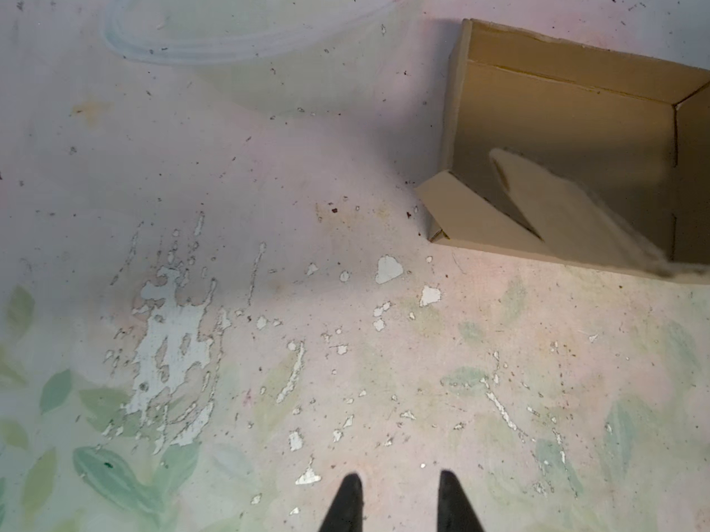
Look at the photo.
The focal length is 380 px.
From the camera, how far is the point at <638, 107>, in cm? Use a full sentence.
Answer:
The point at <638, 107> is at a depth of 29 cm.
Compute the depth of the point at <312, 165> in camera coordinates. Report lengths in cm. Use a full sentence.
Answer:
The point at <312, 165> appears at a camera distance of 28 cm.
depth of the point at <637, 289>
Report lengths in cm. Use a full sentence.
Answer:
The point at <637, 289> is at a depth of 27 cm.
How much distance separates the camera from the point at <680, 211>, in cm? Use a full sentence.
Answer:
Relative to the camera, the point at <680, 211> sits at a depth of 28 cm.
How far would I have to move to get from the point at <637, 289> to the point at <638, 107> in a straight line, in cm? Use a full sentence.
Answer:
Going straight from the point at <637, 289> to the point at <638, 107> covers 14 cm.
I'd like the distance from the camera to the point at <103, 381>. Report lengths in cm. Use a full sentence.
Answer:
The point at <103, 381> has a depth from the camera of 27 cm.
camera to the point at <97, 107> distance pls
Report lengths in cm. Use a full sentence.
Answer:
Seen from the camera, the point at <97, 107> lies at a depth of 29 cm.
